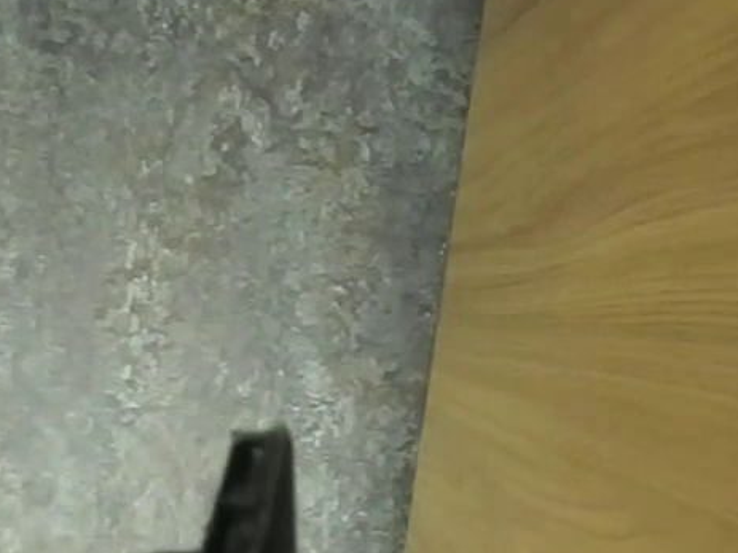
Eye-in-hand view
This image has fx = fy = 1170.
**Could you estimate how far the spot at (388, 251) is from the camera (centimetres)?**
88.0

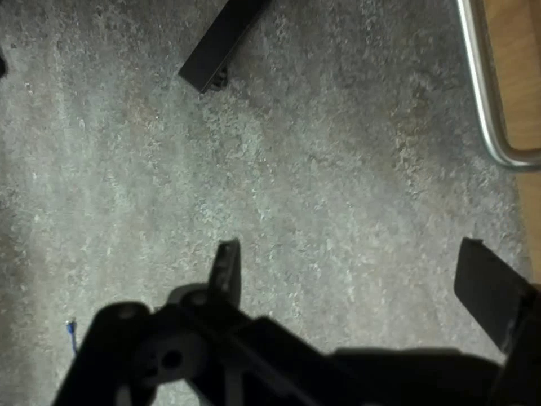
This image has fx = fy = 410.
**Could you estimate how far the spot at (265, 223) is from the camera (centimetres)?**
94.6

